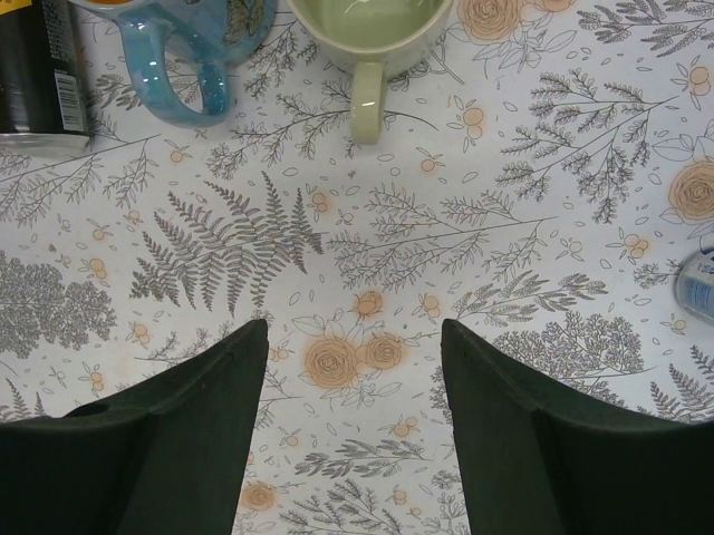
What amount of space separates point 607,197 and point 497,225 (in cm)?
7.4

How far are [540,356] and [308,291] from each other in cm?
17.7

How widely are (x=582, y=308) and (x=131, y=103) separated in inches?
13.76

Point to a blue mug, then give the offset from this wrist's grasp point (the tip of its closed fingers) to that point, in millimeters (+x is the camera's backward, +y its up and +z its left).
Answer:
[184,45], offset (-81, 140, 90)

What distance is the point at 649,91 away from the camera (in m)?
0.273

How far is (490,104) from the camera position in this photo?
0.284 meters

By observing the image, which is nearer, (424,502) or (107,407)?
(107,407)

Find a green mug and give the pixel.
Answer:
(367, 28)

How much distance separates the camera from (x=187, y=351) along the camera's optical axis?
34.4cm

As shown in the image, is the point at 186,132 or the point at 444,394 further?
the point at 444,394

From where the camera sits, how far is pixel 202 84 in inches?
10.59

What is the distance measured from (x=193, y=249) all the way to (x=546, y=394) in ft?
0.953

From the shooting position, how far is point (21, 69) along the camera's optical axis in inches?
10.06

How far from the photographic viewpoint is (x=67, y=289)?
1.121 feet

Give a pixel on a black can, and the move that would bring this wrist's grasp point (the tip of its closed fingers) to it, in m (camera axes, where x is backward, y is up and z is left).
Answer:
[45, 67], offset (-0.113, 0.143, 0.187)

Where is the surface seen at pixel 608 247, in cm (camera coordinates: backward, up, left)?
(-29.7, 1.7, -17.2)

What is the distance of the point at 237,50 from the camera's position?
0.264 meters

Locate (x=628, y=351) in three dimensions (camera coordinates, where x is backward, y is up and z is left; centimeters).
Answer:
(-31.3, -5.7, -19.5)

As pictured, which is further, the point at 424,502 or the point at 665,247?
the point at 424,502

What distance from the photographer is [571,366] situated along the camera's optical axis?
1.047 feet
